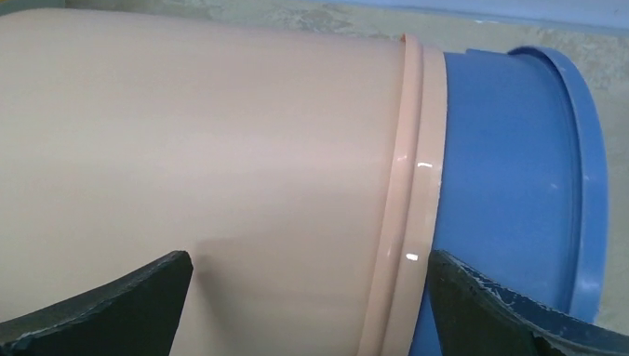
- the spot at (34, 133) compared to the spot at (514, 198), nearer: spot at (514, 198)
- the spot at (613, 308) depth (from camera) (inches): 14.3
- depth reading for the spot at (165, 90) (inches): 6.7
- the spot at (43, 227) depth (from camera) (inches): 6.5
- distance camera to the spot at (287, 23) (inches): 18.6
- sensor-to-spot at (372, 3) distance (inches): 19.4
